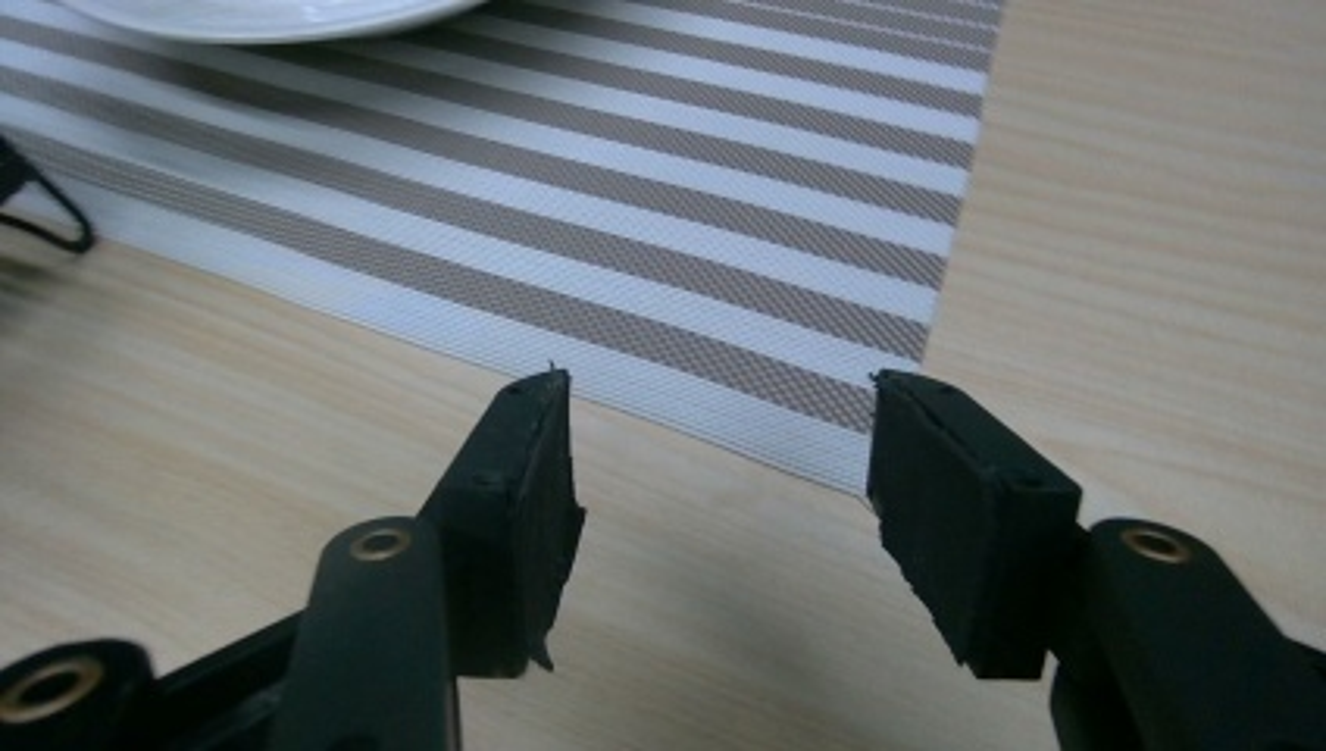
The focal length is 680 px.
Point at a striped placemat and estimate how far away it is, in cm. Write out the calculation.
Location: (627, 192)
Edges: (136, 245), (949, 245)
Size in the image = 949 - 136 = 813 px
Real size ≈ 22.2 cm
Distance from the camera = focal length × real size / size in the image = 680 × 22.2 / 813 = 18.6 cm
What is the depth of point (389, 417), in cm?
15.8
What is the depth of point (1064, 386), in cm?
15.7
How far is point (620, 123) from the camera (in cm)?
20.6
